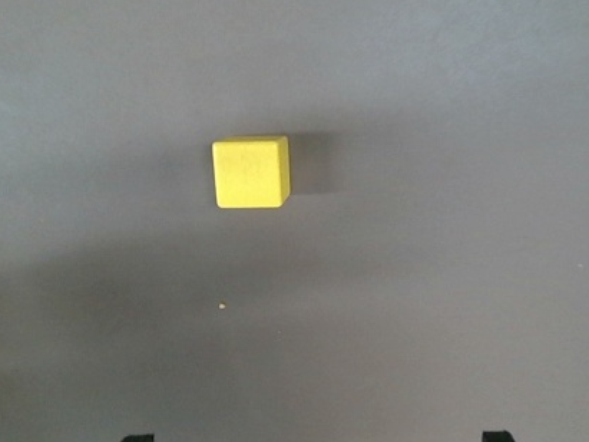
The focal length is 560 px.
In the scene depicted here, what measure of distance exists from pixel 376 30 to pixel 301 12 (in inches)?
2.34

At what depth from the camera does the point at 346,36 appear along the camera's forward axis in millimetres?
435

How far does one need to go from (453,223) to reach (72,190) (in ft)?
1.08

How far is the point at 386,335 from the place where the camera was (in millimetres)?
489

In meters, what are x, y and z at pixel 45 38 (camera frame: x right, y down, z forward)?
(-0.200, -0.148, 0.477)

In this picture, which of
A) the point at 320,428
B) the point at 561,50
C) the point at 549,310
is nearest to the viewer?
the point at 561,50

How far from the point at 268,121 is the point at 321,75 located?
0.06m

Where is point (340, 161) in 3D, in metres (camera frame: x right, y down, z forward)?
(0.039, -0.049, 0.459)

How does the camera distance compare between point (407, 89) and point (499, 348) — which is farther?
point (499, 348)

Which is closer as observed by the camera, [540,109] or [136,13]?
[540,109]

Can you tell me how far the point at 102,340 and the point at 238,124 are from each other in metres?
0.24

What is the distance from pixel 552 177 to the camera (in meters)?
0.43

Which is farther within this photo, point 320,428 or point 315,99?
point 320,428

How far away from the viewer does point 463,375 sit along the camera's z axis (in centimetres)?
48.5

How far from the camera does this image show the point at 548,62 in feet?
1.35

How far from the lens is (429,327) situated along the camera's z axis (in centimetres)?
48.0

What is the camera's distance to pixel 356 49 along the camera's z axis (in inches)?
17.15

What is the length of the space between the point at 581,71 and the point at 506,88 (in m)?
0.06

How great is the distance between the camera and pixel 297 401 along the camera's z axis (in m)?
0.52

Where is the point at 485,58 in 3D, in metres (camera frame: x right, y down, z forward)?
(0.148, -0.126, 0.420)

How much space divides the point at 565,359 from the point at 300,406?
24.7cm

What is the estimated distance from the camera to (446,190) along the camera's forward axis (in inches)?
17.67

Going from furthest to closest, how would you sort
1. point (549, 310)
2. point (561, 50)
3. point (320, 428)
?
point (320, 428) > point (549, 310) > point (561, 50)
